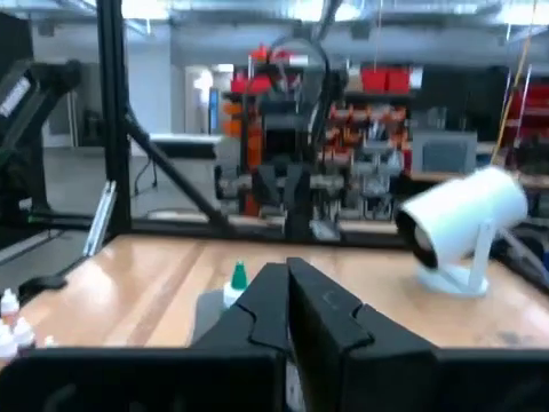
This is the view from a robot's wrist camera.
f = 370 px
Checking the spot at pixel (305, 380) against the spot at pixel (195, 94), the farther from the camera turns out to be the spot at pixel (195, 94).
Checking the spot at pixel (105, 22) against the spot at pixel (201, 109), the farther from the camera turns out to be the spot at pixel (201, 109).
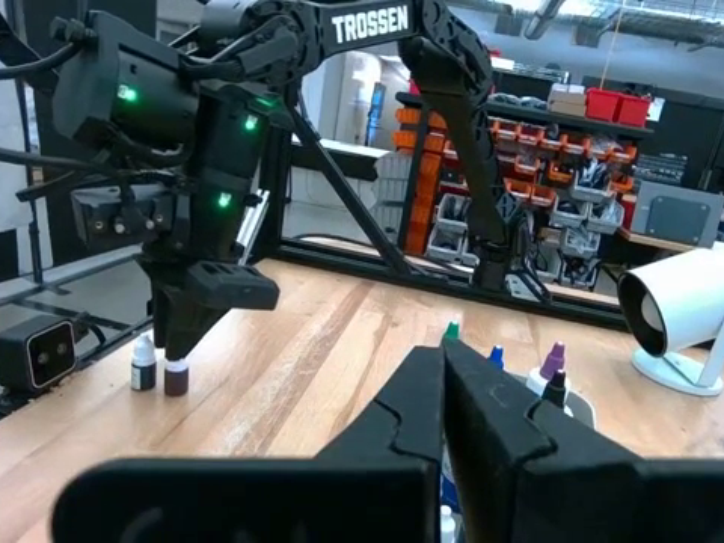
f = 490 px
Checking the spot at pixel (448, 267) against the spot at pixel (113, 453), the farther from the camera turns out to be the spot at pixel (448, 267).
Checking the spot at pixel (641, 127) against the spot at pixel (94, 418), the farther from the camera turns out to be the spot at pixel (641, 127).
